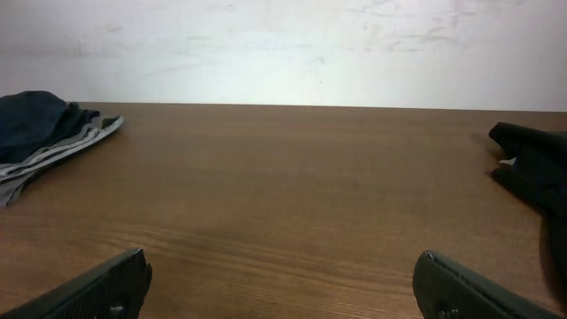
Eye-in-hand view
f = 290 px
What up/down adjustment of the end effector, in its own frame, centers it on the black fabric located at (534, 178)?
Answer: Move the gripper 9.4cm down.
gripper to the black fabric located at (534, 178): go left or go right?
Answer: It's right for the black fabric located at (534, 178).
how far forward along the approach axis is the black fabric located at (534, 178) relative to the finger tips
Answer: Looks like 23.4cm.
